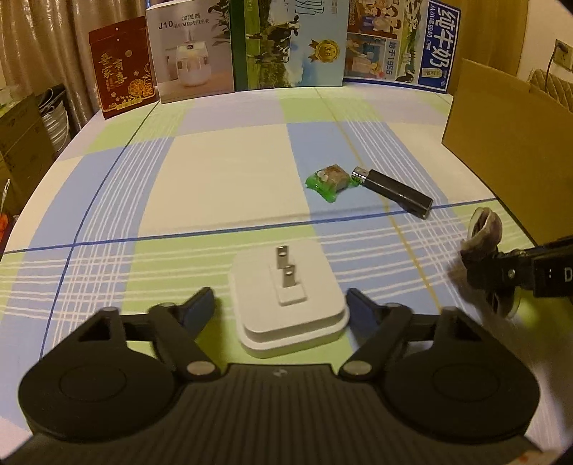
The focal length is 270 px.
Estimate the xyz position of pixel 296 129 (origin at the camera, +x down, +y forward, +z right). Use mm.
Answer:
(-124, 324, 21)

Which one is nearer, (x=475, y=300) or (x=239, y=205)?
(x=475, y=300)

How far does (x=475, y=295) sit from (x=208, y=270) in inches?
8.04

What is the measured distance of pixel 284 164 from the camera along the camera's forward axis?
0.887 ft

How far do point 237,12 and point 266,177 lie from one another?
30.5 cm

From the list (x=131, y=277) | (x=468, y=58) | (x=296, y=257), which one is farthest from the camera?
(x=468, y=58)

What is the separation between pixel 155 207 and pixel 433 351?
0.237 metres

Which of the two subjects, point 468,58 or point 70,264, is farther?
point 468,58

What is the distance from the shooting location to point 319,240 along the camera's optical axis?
20.2 cm

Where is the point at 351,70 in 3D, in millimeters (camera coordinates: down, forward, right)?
(-318, 464, 146)

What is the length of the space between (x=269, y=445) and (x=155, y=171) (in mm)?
284

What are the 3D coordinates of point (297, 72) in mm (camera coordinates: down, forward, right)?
(-277, 422, 31)

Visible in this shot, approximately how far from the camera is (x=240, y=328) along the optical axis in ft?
0.424

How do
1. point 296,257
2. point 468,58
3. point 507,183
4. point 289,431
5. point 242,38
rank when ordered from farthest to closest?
point 468,58
point 242,38
point 507,183
point 296,257
point 289,431

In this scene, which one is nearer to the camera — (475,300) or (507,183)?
(475,300)

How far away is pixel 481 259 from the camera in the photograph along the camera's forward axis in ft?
0.446

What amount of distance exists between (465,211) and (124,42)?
54.5 centimetres

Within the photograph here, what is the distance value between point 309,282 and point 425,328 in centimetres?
6.9

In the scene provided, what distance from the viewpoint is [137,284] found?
0.173 metres

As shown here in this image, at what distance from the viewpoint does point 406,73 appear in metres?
0.468

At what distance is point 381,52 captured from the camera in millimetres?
434

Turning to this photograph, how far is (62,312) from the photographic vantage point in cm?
15.0

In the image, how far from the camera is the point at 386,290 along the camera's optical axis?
171mm
